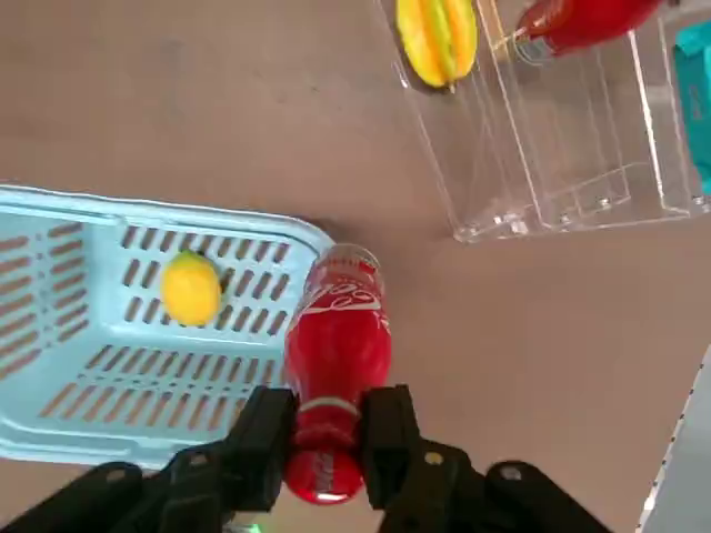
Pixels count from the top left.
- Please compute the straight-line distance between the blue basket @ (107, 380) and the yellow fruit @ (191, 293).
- 126 millimetres.
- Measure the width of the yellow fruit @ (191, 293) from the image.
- 60 millimetres.
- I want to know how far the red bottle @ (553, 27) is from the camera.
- 315 millimetres.
